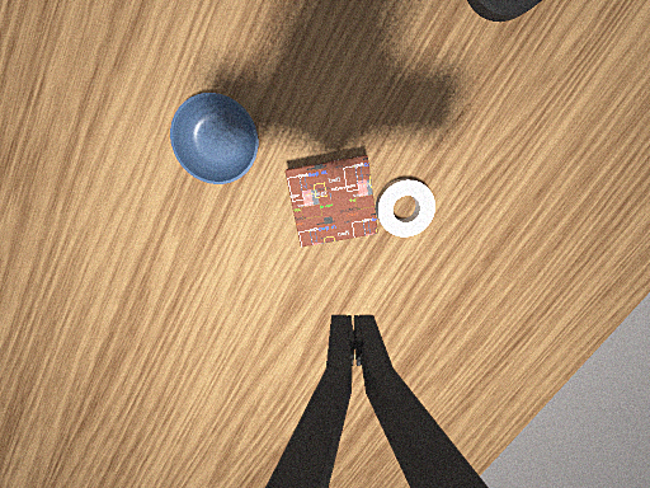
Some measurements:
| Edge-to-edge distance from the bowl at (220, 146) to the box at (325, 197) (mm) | 35 |
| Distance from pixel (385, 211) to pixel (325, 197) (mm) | 76 |
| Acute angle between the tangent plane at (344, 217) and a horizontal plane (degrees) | 0 |
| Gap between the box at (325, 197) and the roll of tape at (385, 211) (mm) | 6 |
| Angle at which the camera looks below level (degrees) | 73 |
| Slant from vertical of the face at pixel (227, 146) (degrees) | 90 |
